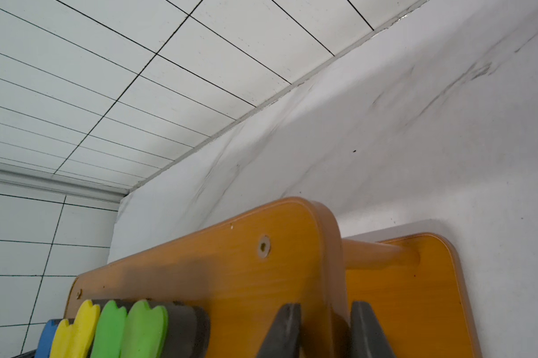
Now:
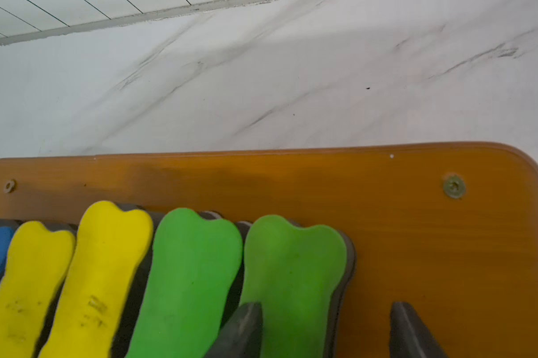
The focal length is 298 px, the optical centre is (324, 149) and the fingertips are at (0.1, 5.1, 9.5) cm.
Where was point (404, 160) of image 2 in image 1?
[238, 229]
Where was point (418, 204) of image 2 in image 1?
[244, 274]
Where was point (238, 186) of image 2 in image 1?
[161, 274]
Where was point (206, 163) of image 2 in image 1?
[150, 259]
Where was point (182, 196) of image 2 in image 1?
[139, 287]
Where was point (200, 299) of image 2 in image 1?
out of view
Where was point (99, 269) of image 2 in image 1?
[75, 353]
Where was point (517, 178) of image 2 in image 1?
[300, 229]
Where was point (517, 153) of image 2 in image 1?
[303, 204]
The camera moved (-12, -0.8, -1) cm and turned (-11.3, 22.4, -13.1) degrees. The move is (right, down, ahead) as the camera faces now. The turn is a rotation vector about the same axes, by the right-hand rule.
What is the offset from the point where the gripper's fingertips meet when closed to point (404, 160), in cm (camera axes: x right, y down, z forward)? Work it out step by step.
Same point in image 1: (238, 229)
Lens distortion: small
Corrected for the turn = (238, 229) rotated by (11.3, -22.4, 13.1) degrees = (79, 139)
Disparity in x = 79 - 404 = -325 px
Pixels from centre = 79 - 324 = -245 px
Depth = (focal length · move right - pixels from centre · move ahead) / disparity = (298 · (-12) - (-245) · (-1)) / (-325) = (-3576 - 245) / (-325) = -3821 / (-325) = 11.8 cm
Right of the camera = (x - centre x) · depth / focal length = (404 - 324) · 11.8 / 298 = 3.2 cm
Down from the camera = (y - centre y) · depth / focal length = (160 - 149) · 11.8 / 298 = 0.4 cm
Offset = (right, down, depth) - fingertips = (3.2, 0.4, 11.8) - (0.1, 5.1, 9.5) = (3.1, -4.7, 2.3) cm
Between the fingers? no
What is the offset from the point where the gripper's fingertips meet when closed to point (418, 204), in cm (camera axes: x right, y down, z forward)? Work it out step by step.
Same point in image 1: (244, 274)
Lens distortion: small
Corrected for the turn = (244, 274) rotated by (11.3, -22.4, 13.1) degrees = (81, 190)
Disparity in x = 81 - 418 = -337 px
Pixels from centre = 81 - 324 = -243 px
Depth = (focal length · move right - pixels from centre · move ahead) / disparity = (298 · (-12) - (-243) · (-1)) / (-337) = (-3576 - 243) / (-337) = -3819 / (-337) = 11.3 cm
Right of the camera ≈ 3.6 cm
Down from the camera ≈ 1.9 cm
Offset = (right, down, depth) - fingertips = (3.6, 1.9, 11.3) - (0.1, 5.1, 9.5) = (3.5, -3.2, 1.8) cm
Between the fingers? no
